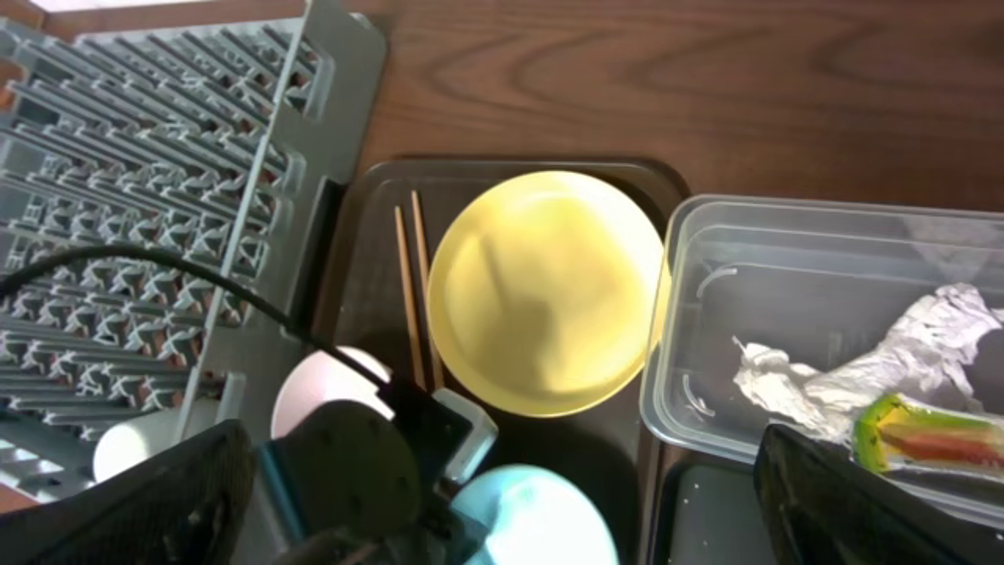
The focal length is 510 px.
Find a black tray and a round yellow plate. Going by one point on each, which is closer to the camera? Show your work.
Black tray: at (604, 457), depth ≈ 35.5 cm
Round yellow plate: at (549, 253), depth ≈ 40.3 cm
Compare the depths: 35.5 < 40.3
Closer: black tray
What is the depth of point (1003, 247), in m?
0.27
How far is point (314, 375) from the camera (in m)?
0.41
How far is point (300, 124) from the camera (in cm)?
43.4
